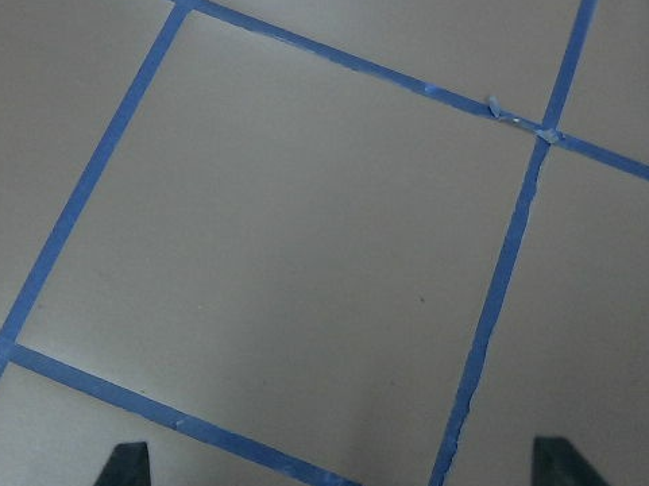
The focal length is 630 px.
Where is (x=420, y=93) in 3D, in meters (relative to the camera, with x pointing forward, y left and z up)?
(0.398, -0.060, 0.094)

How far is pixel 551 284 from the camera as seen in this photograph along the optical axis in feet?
1.224

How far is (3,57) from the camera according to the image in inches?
14.78

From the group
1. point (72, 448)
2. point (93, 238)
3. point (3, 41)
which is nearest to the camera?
point (72, 448)

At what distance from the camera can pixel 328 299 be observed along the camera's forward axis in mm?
357

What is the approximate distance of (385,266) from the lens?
366mm

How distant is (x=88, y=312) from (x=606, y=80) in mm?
352

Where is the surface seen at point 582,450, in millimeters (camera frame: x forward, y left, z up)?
(351, -139, -112)

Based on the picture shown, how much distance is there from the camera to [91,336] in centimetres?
33.8

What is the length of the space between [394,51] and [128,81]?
170mm

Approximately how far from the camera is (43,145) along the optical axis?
1.193 ft

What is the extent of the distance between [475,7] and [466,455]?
28.2 cm

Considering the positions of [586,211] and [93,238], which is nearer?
[93,238]

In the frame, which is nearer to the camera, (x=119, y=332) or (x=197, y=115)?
(x=119, y=332)

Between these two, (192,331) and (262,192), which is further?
(262,192)

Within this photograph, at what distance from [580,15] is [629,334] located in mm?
212

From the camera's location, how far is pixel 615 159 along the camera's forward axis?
0.399 metres

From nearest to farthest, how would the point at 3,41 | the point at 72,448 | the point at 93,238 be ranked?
the point at 72,448
the point at 93,238
the point at 3,41

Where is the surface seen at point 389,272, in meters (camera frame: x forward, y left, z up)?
(0.365, -0.037, -0.017)

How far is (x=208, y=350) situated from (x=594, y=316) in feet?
0.726

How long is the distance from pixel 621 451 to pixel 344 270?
179mm

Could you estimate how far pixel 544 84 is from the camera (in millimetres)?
408

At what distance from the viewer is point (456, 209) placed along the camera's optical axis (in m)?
0.380
